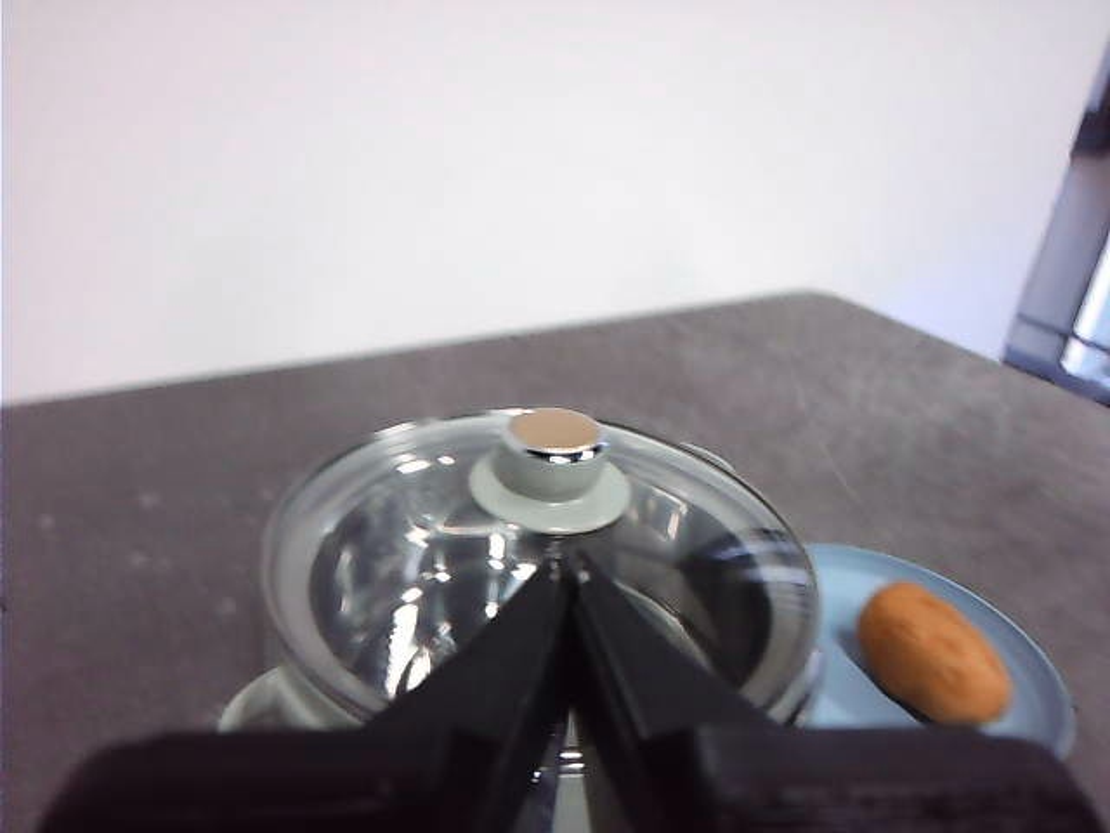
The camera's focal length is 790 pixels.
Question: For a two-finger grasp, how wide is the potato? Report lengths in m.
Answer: around 0.061 m

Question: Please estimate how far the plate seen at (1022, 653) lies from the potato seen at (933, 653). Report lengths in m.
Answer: around 0.097 m

